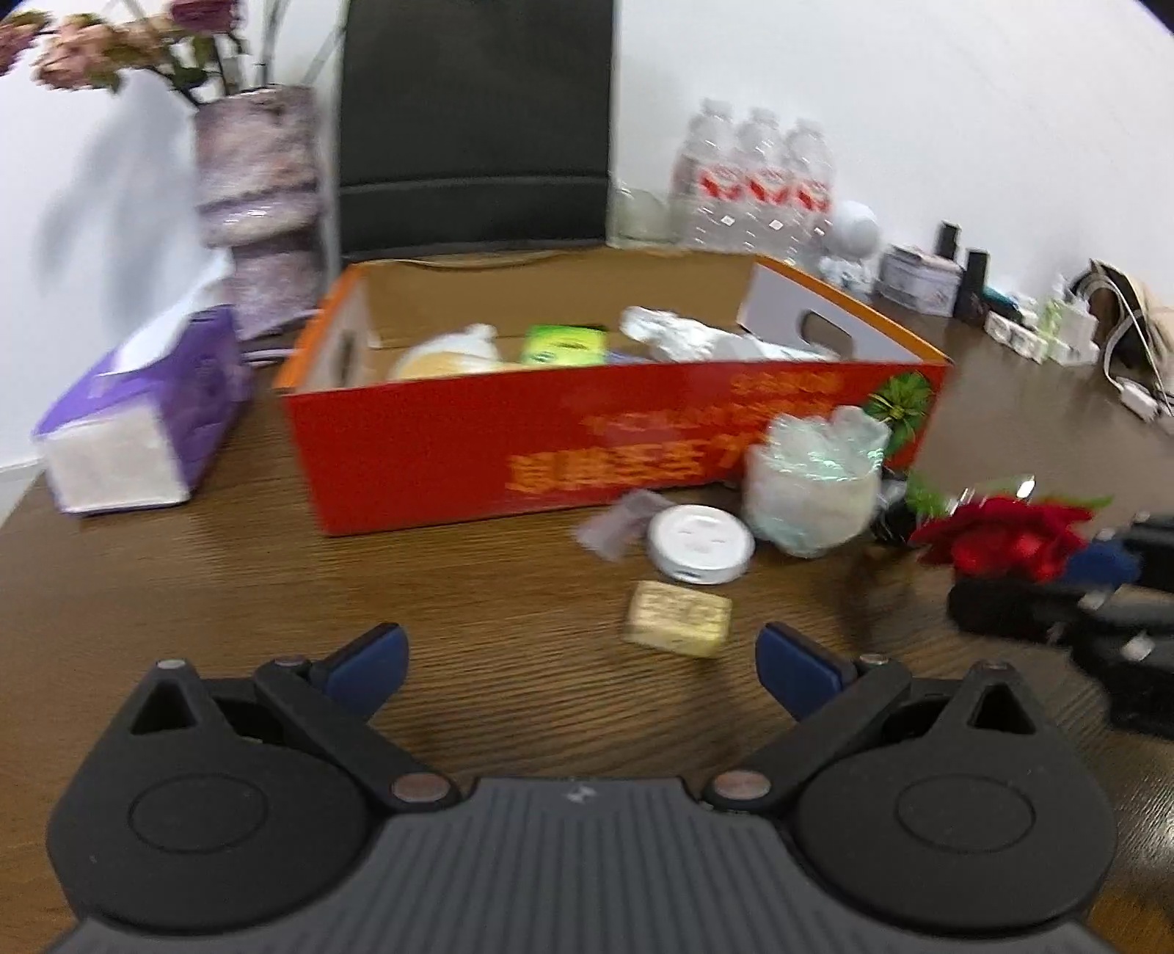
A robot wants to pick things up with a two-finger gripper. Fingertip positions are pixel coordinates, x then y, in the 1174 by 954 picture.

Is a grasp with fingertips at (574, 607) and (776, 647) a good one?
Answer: Yes

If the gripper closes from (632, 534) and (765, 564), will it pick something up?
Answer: No

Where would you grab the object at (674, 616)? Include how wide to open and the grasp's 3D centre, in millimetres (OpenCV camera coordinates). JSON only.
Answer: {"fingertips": [[581, 605], [770, 645]], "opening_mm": 71, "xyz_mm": [33, 48, 191]}

